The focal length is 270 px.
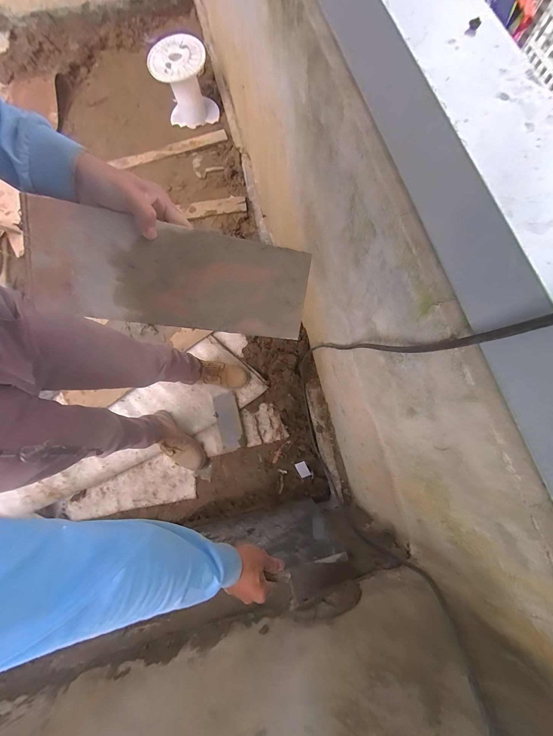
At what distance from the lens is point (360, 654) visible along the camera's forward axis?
401 mm

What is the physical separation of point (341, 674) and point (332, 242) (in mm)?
758

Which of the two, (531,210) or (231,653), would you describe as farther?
(231,653)

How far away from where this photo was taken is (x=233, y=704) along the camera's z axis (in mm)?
374

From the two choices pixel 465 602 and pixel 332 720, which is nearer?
pixel 332 720

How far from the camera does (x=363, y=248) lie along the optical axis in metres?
0.477

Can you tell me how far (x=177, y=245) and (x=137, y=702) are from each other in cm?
68.8

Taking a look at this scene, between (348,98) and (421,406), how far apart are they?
0.469 metres

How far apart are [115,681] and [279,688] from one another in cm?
31.8

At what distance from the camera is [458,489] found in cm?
38.2

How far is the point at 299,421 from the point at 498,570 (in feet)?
2.828

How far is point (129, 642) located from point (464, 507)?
0.686 m

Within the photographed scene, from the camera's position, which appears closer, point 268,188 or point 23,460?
point 23,460

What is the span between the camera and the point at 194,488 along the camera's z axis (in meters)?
1.162

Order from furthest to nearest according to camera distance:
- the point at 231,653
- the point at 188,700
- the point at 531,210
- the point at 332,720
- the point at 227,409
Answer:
1. the point at 227,409
2. the point at 231,653
3. the point at 188,700
4. the point at 332,720
5. the point at 531,210

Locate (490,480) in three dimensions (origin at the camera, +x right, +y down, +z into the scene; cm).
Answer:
(24.2, 12.8, 30.7)

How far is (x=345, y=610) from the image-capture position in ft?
1.642

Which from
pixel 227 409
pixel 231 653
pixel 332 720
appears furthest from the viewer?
pixel 227 409

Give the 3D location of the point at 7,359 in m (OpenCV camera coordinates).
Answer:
(-0.407, -0.013, 0.412)

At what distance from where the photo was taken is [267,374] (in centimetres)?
119.9

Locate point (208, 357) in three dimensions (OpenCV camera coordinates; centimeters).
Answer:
(-31.3, -4.6, 125.0)

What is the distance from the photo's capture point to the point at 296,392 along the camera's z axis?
1172 mm

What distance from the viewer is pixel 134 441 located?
874 mm
